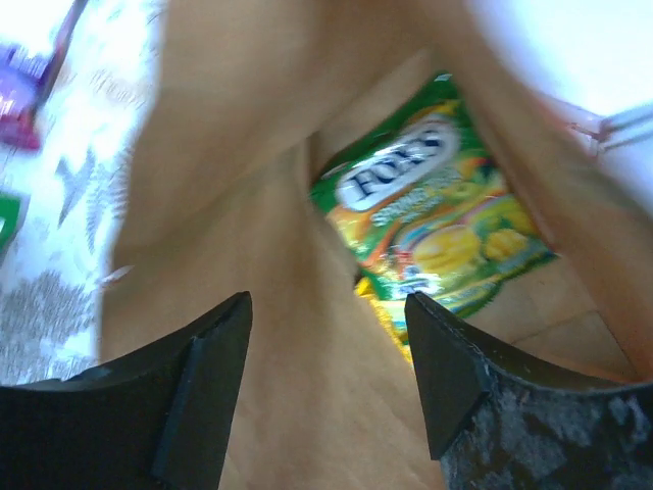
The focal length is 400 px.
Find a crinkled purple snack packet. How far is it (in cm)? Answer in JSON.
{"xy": [37, 28], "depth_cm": 25.8}
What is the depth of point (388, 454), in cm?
32.9
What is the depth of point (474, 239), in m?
0.308
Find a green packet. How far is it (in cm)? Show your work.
Pixel: (418, 199)
Edge pixels: (375, 128), (486, 302)
Apparent size = √((486 − 375)² + (302 − 128)²) = 206 px
Real size ≈ 16.9 cm
Distance from the camera = focal length × real size ÷ apparent size = 400 × 16.9 ÷ 206 = 32.8 cm
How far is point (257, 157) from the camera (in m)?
0.320
